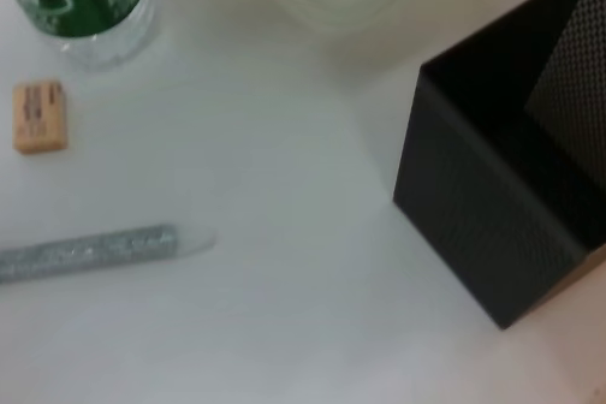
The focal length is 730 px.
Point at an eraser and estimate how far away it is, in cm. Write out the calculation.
Pixel: (39, 101)
Edges: (40, 82), (40, 152)
Span in the image = 152 - 82 = 70 px
True span ≈ 3.4 cm
Depth = focal length × true span / span in the image = 730 × 3.4 / 70 = 35.5 cm
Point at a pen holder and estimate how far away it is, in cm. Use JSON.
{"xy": [511, 185], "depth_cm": 20.4}
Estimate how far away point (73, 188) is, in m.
0.34
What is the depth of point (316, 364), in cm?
29.4
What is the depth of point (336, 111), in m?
0.33
